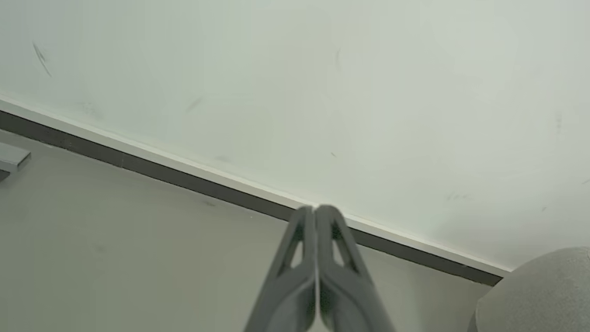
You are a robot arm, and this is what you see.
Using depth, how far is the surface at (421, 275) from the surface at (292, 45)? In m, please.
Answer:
0.601
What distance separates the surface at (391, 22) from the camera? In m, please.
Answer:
0.609
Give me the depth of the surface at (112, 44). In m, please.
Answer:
0.647
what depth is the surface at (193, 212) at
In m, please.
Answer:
0.767
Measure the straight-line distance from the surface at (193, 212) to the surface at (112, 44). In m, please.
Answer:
0.337
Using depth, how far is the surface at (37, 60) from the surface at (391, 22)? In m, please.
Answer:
0.603
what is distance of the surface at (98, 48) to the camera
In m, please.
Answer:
0.652
